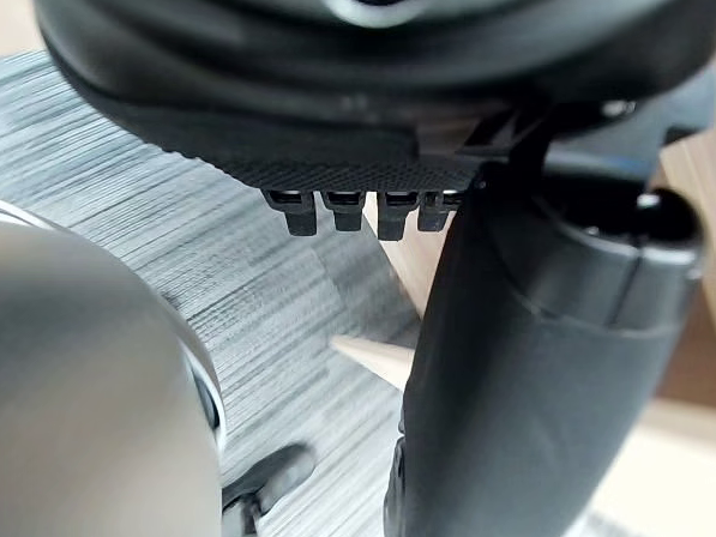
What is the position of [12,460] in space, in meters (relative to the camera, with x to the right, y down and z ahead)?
(-0.081, 0.045, 0.081)

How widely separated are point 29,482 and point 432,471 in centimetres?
9.5

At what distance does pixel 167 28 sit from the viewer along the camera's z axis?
0.04 meters

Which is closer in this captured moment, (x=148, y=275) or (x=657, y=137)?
(x=657, y=137)

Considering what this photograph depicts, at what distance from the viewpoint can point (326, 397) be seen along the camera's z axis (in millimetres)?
612

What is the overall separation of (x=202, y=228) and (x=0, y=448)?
513mm

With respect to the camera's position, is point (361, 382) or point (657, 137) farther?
point (361, 382)

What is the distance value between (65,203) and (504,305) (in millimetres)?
618

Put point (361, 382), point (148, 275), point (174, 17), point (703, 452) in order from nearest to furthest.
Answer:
point (174, 17) < point (703, 452) < point (148, 275) < point (361, 382)

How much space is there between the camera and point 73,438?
0.10 meters

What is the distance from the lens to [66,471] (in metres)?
0.09

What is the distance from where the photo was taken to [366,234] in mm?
669

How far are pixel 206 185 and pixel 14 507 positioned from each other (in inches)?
21.47

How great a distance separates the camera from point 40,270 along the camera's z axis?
0.13 m

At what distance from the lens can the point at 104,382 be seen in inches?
4.44

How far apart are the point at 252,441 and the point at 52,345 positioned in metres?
0.52

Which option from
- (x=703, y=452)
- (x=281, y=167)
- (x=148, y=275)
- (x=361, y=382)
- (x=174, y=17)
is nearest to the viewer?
(x=174, y=17)

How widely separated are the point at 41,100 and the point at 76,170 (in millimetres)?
100

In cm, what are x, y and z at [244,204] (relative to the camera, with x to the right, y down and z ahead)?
(-18.3, -10.3, 58.7)

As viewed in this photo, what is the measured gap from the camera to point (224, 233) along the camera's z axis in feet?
1.88

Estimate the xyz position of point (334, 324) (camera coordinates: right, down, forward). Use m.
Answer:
(-0.042, 0.099, 0.630)

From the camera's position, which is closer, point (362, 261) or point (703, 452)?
point (703, 452)

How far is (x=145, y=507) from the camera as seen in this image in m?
0.10
